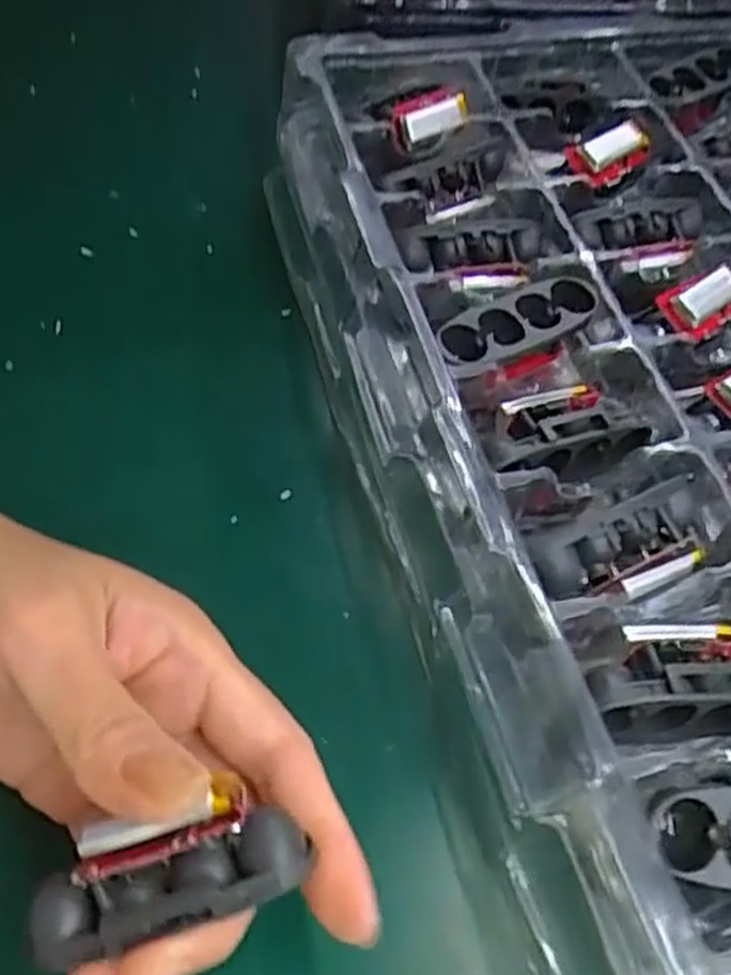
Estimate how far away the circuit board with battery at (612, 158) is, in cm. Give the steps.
Endpoints: (573, 174), (648, 135)
True span ≈ 3.4 cm
Span in the image = √((648 − 573)² + (174 − 135)²) = 85 px
Focal length ≈ 850 px
Distance from the camera = focal length × true span / span in the image = 850 × 3.4 / 85 = 34.0 cm
